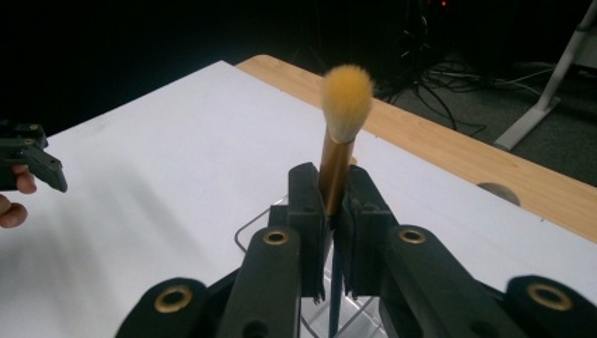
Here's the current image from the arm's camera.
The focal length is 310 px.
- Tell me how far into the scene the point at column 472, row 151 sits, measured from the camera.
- 40.0 centimetres
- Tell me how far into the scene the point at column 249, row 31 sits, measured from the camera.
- 134.6 centimetres
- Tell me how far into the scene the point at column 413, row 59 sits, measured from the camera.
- 167.1 centimetres
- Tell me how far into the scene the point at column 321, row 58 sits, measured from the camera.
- 160.0 centimetres
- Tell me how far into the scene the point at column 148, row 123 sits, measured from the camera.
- 50.0 centimetres
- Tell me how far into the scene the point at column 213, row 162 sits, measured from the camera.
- 41.3 centimetres
